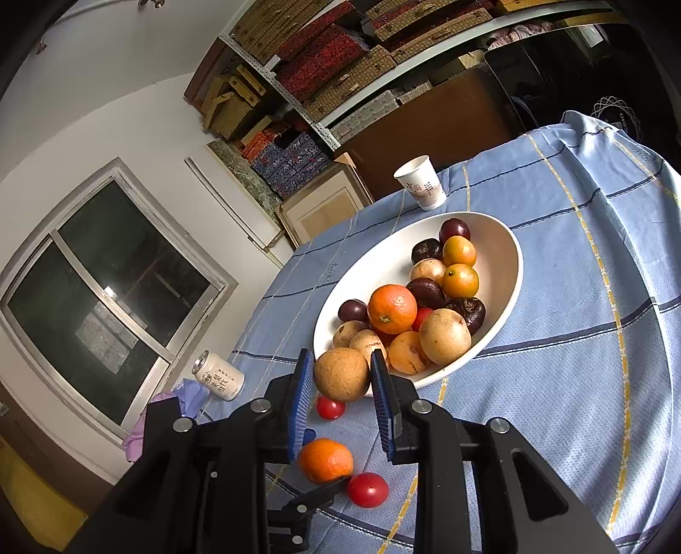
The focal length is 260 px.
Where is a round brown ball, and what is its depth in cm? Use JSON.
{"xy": [341, 370], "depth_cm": 11.2}
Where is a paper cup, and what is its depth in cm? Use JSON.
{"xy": [417, 176], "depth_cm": 40.0}
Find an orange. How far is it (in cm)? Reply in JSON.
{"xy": [324, 460], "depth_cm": 17.6}
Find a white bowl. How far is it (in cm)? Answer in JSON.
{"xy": [386, 264], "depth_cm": 37.9}
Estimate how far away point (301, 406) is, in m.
0.084
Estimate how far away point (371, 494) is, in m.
0.148
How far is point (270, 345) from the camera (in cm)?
47.9
